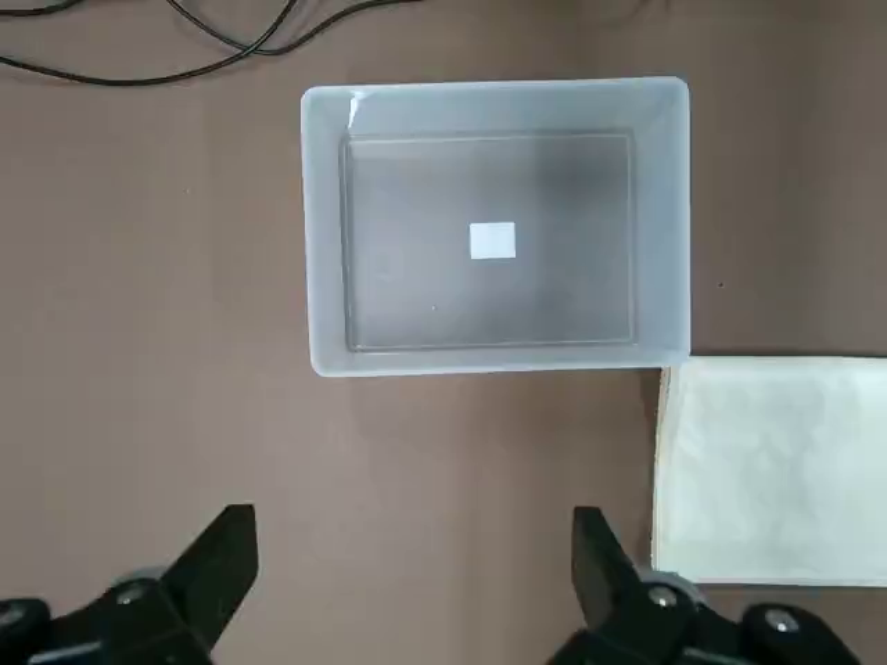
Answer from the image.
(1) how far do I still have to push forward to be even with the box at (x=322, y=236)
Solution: 33.3 centimetres
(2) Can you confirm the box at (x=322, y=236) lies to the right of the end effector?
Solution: no
